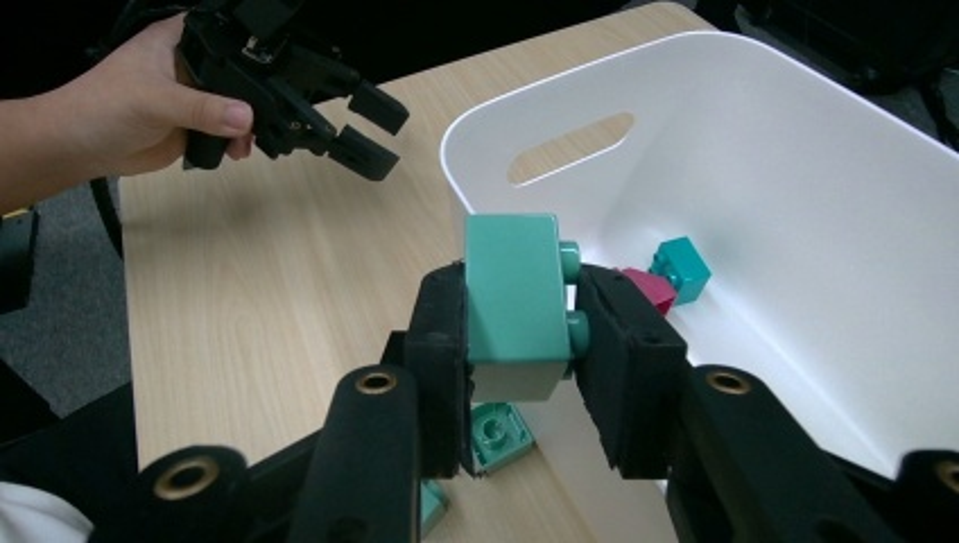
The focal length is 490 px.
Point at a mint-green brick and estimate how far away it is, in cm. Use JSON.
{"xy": [514, 299], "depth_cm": 9.6}
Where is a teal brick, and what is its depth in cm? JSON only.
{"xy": [681, 270], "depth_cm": 29.7}
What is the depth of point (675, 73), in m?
0.26
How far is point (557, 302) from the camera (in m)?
0.10
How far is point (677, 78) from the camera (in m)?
0.27
